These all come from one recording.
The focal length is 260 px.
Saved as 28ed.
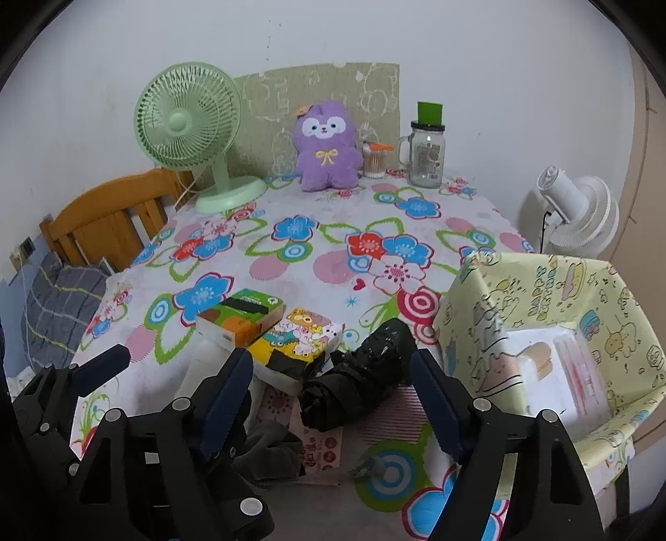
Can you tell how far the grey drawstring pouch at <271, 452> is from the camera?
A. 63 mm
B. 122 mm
B
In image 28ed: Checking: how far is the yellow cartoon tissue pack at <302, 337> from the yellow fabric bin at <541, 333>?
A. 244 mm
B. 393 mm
A
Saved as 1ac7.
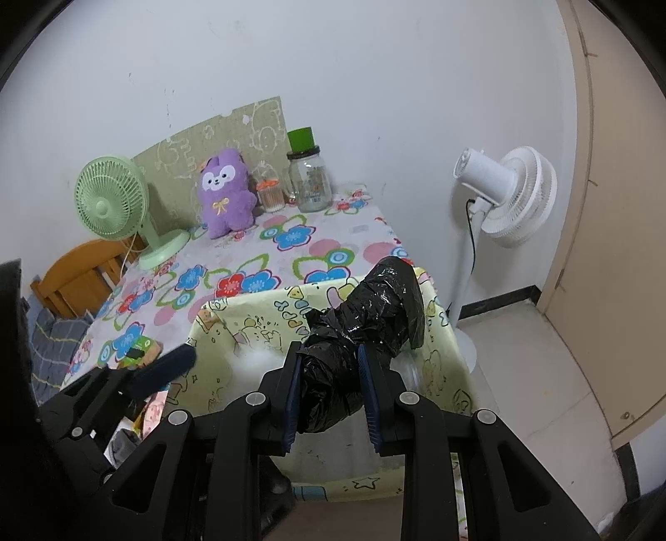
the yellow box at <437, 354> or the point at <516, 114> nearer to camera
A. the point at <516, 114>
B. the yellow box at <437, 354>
B
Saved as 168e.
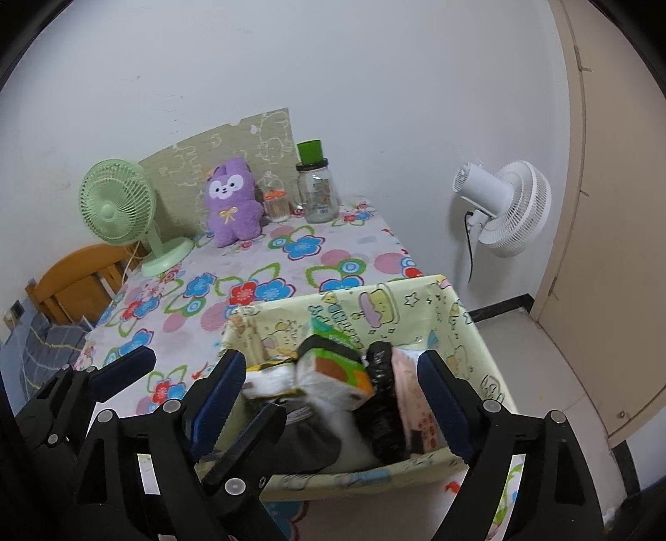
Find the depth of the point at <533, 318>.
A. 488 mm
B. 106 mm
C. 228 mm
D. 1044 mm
D
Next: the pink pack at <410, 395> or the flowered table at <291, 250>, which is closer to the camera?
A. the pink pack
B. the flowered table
A
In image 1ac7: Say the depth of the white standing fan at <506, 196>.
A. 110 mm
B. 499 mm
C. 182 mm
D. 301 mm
B
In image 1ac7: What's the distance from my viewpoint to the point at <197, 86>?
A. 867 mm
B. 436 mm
B
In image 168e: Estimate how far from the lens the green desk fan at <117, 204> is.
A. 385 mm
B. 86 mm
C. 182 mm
A
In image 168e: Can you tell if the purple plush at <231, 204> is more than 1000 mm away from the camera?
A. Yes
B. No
B
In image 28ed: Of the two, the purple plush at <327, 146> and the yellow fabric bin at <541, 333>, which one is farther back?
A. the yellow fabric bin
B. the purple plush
B
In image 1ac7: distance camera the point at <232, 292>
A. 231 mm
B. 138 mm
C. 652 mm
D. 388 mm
D
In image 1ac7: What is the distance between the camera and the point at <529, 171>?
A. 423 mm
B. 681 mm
A
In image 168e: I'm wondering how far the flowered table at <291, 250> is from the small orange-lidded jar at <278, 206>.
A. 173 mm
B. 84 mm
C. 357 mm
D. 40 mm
A
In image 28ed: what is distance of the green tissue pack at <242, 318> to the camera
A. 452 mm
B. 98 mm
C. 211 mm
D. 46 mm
C
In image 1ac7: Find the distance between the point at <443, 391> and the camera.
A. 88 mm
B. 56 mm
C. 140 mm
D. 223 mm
C
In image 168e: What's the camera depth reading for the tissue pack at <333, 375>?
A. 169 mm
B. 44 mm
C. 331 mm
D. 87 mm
A
